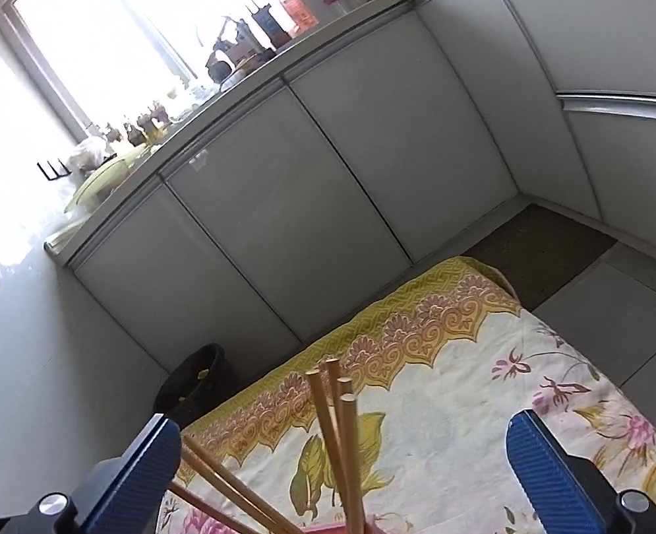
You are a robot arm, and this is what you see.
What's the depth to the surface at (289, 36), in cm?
139.6
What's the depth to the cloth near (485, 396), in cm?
38.1
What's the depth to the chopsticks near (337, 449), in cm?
22.5
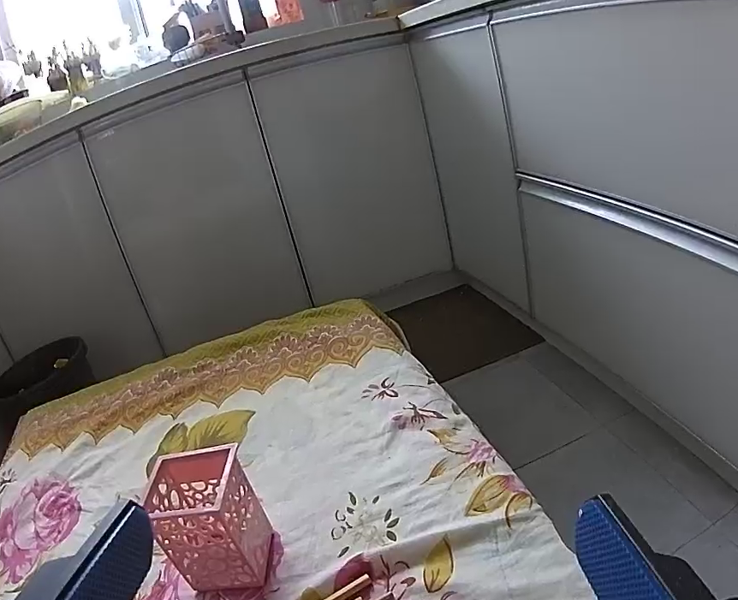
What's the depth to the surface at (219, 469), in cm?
41.7
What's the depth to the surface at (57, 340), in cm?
116.8
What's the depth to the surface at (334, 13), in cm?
158.3
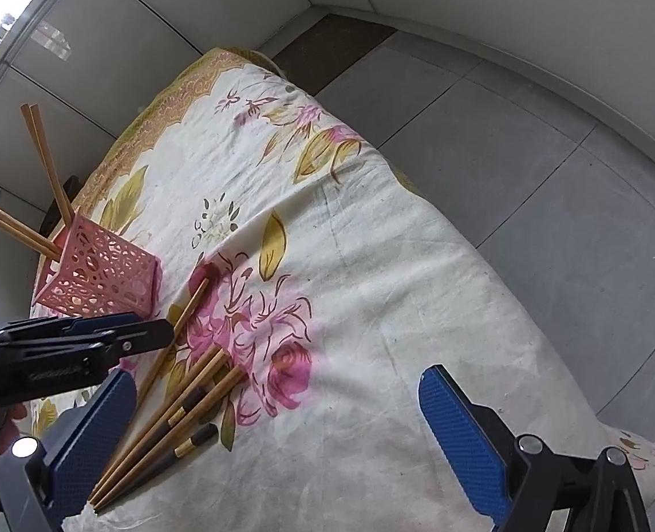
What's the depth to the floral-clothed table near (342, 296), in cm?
20.2
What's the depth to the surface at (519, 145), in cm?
52.2
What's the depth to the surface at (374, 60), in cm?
81.3
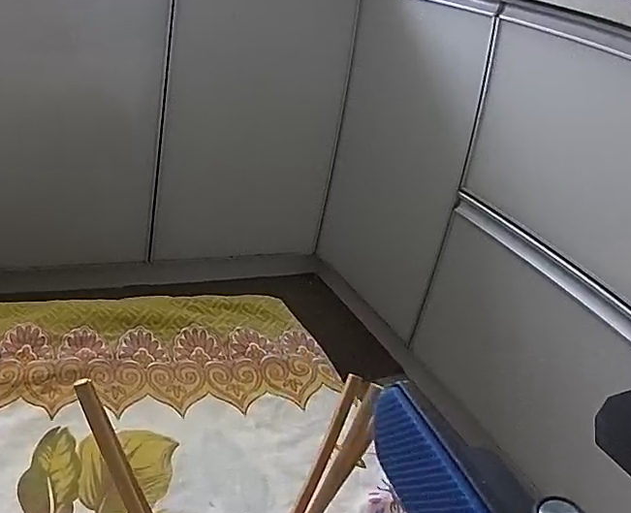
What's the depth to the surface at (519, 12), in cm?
84.1
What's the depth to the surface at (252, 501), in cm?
47.4
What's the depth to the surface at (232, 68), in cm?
111.1
